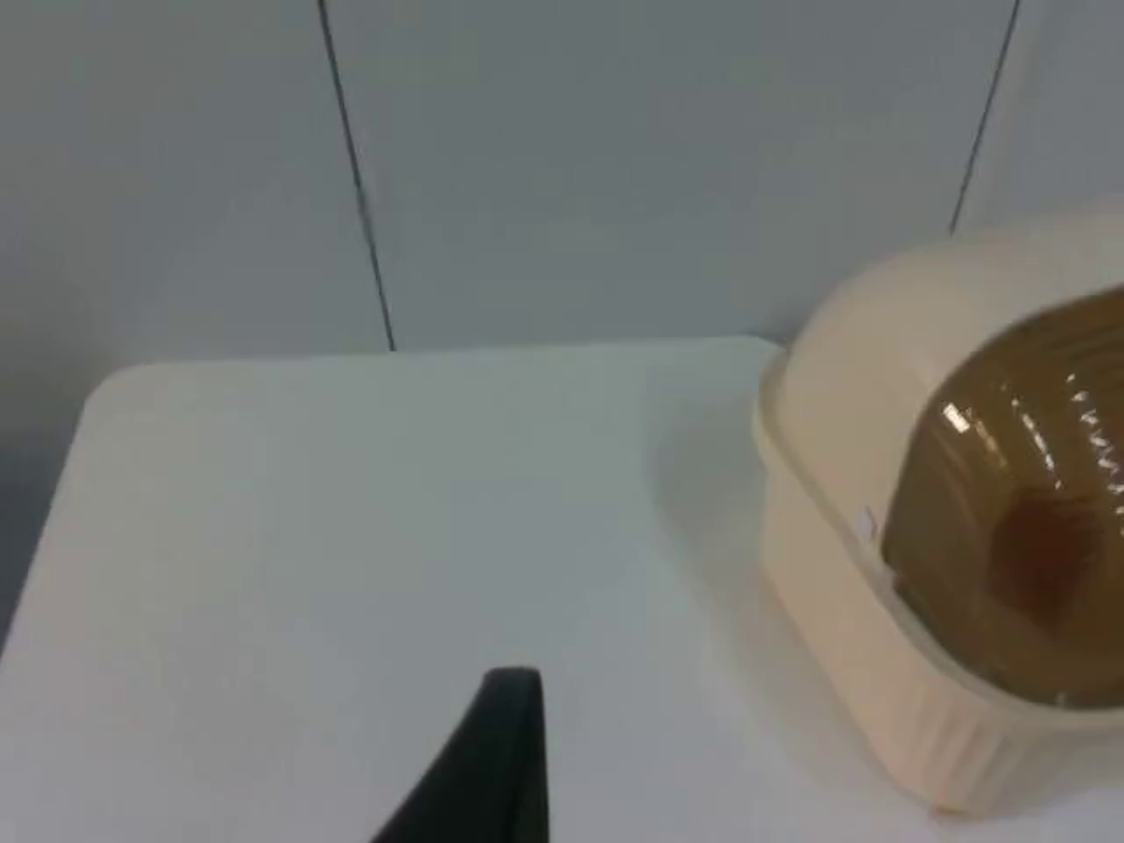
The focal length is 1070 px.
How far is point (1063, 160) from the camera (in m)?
0.712
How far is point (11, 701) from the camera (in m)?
0.597
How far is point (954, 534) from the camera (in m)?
0.457
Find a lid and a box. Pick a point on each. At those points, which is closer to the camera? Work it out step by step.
Lid: pixel (1037, 510), depth ≈ 43.8 cm
Box: pixel (842, 617), depth ≈ 54.4 cm
Compare the depths: 43.8 < 54.4
Closer to the camera: lid
